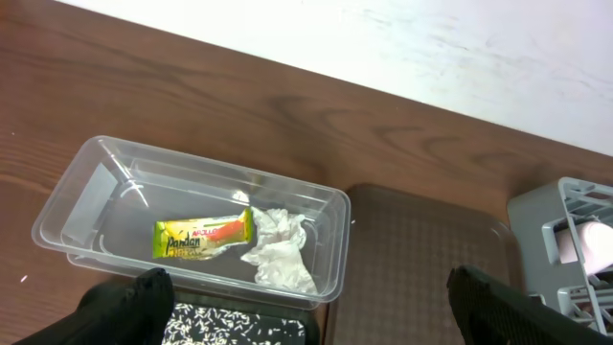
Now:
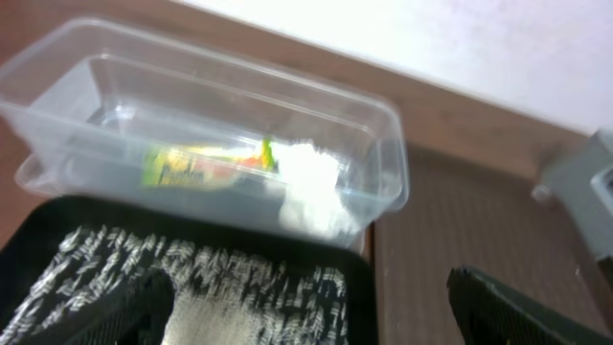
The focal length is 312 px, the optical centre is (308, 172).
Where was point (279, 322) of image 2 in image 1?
out of view
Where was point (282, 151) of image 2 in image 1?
[260, 218]
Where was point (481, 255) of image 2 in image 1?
[425, 295]
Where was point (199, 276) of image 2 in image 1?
[198, 325]
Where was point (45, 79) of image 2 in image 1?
[75, 194]
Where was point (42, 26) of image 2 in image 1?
[64, 90]
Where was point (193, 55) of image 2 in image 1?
[182, 156]
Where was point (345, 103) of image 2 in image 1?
[308, 189]
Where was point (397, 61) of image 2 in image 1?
[387, 85]
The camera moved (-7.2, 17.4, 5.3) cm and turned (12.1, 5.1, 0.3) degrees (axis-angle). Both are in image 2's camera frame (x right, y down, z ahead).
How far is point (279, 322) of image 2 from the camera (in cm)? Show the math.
In image 1: out of view, so can't triangulate
Depth by eye ~ 26.1 cm
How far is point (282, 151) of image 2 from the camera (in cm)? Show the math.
In image 1: (260, 218)
Lens distortion: small
Corrected for the turn = (260, 218) rotated by (-12.1, -5.1, -0.3) degrees = (228, 291)
Disparity in y = 291 - 151 = 140 px
Pixels from centre = 291 - 172 = 119 px
Depth = (focal length * move down - pixels from centre * move ahead) / disparity = (312 * 17.4 - 119 * 5.3) / 140 = (5428.8 - 630.7) / 140 = 4798.1 / 140 = 34.3 cm
